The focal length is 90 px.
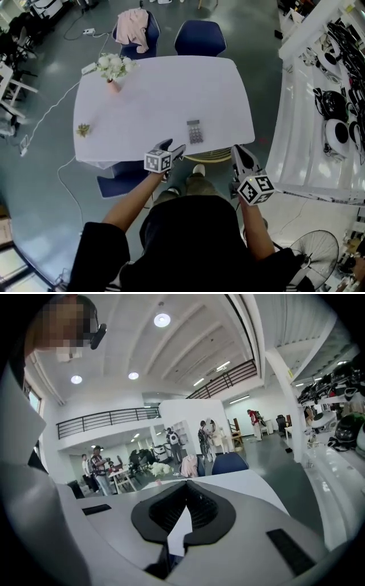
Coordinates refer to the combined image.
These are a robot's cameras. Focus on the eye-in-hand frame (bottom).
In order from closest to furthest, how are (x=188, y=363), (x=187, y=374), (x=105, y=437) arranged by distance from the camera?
(x=105, y=437)
(x=188, y=363)
(x=187, y=374)

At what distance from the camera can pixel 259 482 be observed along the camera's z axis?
1.558ft

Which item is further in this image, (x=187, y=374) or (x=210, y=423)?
(x=187, y=374)

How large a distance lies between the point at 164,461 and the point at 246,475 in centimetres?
417.8

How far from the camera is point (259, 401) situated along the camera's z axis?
3.47 meters

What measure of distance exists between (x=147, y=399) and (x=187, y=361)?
3979 mm

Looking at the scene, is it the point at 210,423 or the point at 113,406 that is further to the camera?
the point at 113,406

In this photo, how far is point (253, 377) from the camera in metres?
2.70

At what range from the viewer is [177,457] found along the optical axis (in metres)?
3.77

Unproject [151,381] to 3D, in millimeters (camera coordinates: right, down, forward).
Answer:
(-2509, -4192, 5302)

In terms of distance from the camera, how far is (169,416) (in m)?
4.79

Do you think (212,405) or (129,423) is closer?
(212,405)

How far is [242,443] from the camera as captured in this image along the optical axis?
3793 millimetres

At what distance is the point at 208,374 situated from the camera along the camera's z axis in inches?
242.94

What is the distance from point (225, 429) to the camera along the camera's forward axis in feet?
9.51

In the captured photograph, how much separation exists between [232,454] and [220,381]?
449.7 centimetres

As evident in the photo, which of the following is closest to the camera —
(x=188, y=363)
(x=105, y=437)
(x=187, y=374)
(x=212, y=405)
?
(x=212, y=405)

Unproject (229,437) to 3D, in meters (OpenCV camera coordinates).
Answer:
(1.508, -0.049, 2.806)

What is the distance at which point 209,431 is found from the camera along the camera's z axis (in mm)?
3095

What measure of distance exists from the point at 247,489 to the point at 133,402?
598.4 cm

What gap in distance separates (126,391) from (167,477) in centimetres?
539.7

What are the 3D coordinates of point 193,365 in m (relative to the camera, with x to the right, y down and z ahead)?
(0.583, -5.376, 5.065)

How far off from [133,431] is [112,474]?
10.332 ft
